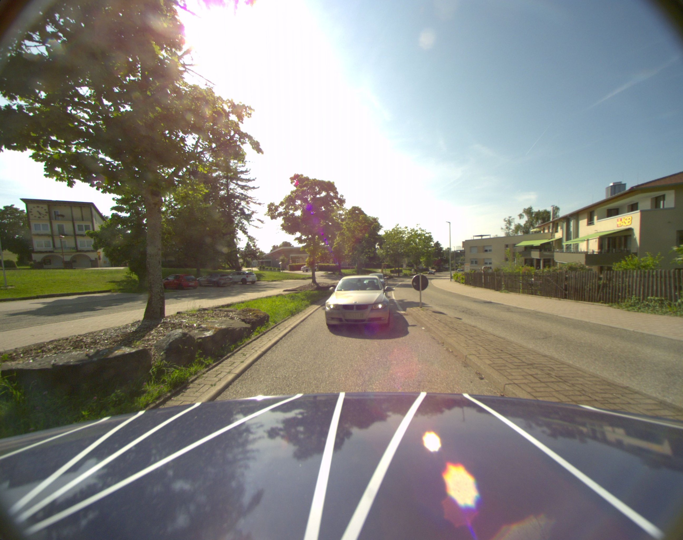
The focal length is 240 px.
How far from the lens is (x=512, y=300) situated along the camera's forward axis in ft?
37.7

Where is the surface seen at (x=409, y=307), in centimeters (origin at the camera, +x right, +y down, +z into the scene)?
(303, 155, 1086)

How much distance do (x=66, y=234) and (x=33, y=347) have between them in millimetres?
58390

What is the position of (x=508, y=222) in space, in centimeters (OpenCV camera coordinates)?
(4709, -1432, 6821)

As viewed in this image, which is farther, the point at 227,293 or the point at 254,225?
the point at 254,225

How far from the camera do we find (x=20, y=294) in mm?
16638

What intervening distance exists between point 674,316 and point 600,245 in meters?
27.3

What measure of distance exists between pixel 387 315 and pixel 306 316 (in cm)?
328

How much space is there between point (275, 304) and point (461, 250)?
207ft

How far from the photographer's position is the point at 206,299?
16.3m

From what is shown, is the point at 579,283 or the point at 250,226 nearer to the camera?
the point at 579,283

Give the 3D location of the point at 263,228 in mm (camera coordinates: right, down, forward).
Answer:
(-14038, -7788, 42263)

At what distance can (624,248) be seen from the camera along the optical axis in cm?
1976

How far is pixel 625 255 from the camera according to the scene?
19.8 meters

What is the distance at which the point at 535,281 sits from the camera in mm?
11994

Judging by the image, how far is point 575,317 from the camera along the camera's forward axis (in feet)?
25.1

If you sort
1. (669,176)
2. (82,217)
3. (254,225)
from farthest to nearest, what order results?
1. (82,217)
2. (254,225)
3. (669,176)

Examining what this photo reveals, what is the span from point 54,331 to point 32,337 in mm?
970

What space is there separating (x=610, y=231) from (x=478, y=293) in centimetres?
1804

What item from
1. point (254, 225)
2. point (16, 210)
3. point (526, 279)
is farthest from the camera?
point (16, 210)

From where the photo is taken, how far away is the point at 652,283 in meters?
7.21

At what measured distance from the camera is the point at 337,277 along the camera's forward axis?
42.2 metres

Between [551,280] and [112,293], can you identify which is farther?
[112,293]
